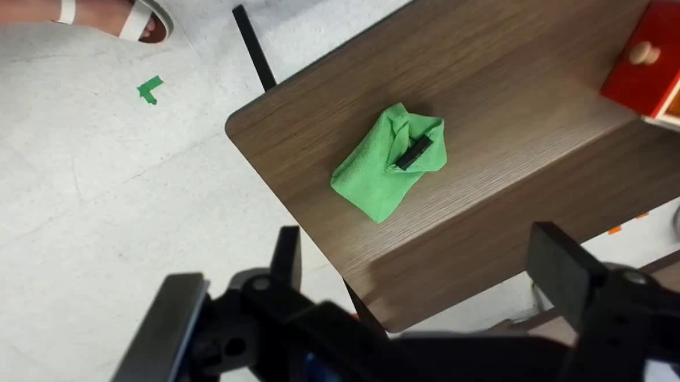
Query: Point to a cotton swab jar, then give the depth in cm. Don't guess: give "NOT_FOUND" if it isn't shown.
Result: NOT_FOUND
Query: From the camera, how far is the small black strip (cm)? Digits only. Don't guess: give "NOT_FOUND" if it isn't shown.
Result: 52.8
